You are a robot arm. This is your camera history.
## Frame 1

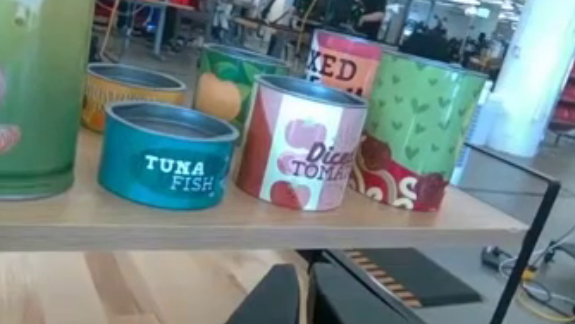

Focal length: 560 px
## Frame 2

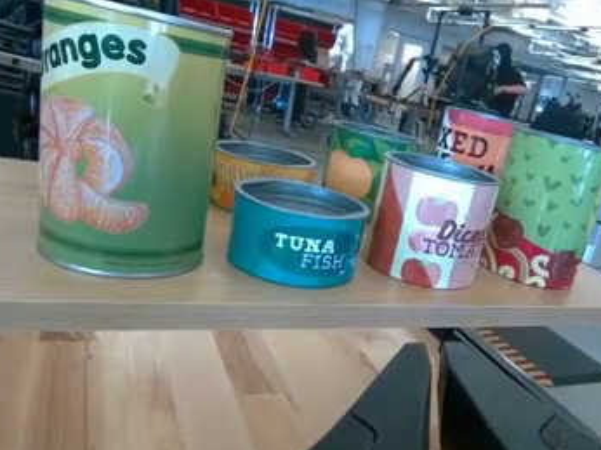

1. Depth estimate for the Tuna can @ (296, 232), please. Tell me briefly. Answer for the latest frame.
I'd say 262 millimeters.
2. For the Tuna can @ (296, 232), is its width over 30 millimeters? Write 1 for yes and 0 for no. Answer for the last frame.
1
